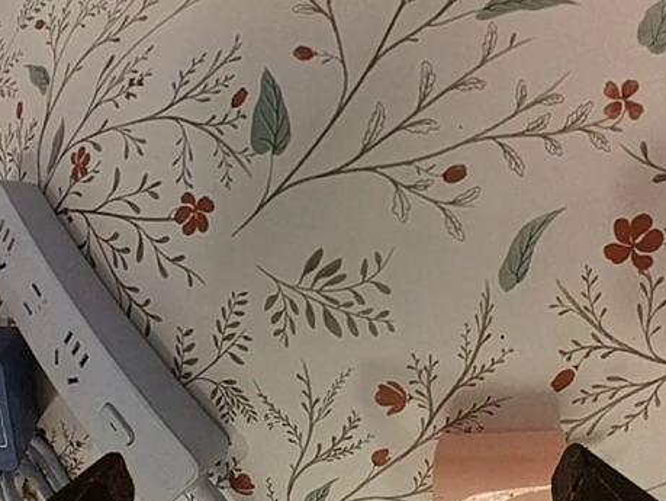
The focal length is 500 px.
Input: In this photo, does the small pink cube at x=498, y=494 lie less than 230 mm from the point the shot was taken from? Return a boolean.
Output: true
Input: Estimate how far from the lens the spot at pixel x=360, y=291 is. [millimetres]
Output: I'd estimate 172 mm.
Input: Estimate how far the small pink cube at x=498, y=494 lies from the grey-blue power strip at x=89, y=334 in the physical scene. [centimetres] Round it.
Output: The distance is about 16 cm.
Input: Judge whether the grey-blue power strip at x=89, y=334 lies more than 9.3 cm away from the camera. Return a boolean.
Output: true
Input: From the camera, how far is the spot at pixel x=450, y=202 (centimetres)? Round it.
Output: Maybe 16 cm.
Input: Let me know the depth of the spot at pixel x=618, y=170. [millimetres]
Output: Depth: 139 mm.
